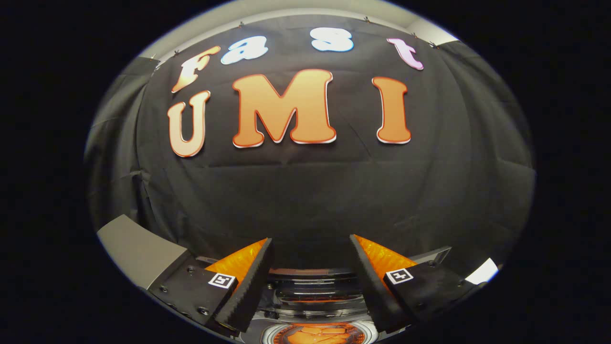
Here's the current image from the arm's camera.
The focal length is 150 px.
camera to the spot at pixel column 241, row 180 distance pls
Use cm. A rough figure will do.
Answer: 55 centimetres.
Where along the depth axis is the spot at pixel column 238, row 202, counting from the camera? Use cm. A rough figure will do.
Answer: 57 centimetres.
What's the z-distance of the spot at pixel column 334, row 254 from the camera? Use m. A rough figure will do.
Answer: 0.62 metres.
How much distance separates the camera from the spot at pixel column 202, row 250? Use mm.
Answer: 659 millimetres.
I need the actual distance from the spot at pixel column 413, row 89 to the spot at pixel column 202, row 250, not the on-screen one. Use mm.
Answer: 1507 millimetres.
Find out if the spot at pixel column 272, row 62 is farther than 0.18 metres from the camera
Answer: Yes.
